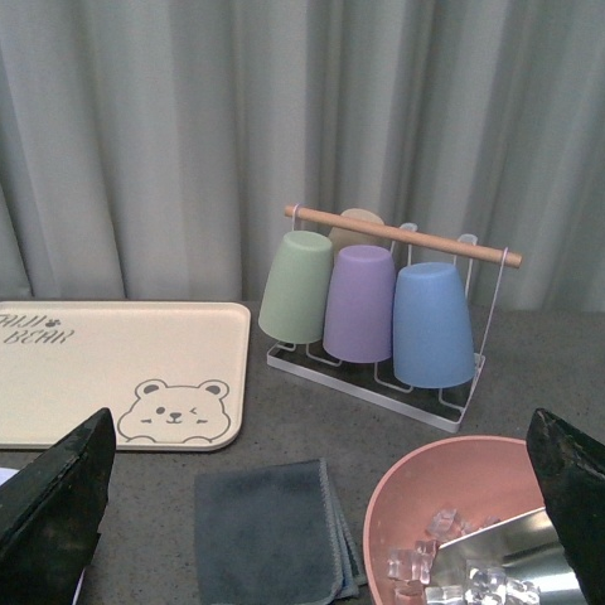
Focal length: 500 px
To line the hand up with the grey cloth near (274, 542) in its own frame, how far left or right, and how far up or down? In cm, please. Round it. left 1 / down 29
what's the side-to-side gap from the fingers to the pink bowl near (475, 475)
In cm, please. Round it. right 15
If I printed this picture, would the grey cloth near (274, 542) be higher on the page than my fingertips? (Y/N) N
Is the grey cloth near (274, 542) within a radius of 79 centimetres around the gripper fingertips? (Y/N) Y
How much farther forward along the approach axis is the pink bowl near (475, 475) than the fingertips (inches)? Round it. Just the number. 7
